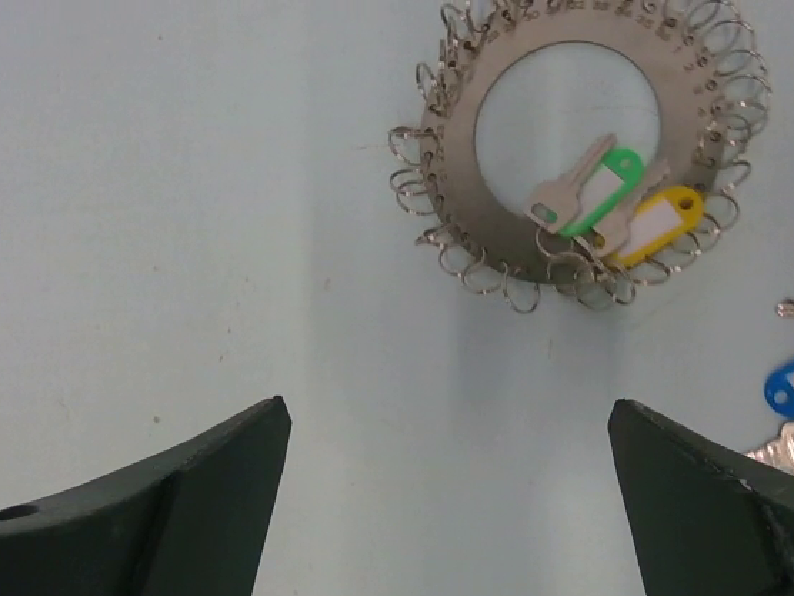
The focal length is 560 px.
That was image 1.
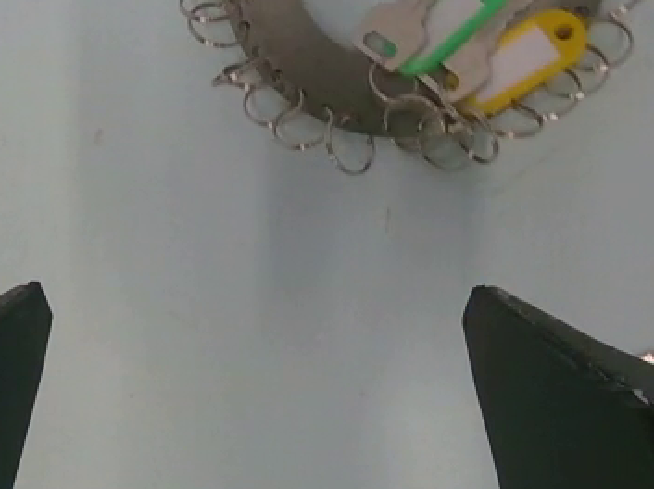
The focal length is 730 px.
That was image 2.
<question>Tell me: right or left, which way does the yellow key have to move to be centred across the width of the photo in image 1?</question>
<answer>left</answer>
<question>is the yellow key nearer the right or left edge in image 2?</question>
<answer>right</answer>
